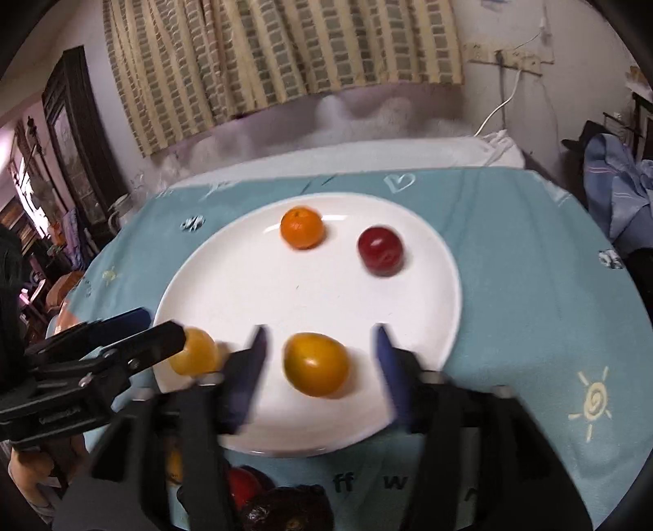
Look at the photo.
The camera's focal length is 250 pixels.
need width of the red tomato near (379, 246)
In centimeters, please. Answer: around 3.6cm
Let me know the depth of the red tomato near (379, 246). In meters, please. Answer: around 0.191m
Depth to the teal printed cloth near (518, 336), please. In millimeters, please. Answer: around 129mm
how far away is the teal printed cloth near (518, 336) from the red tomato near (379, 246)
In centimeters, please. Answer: around 12.6cm
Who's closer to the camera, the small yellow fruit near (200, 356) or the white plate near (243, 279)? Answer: the small yellow fruit
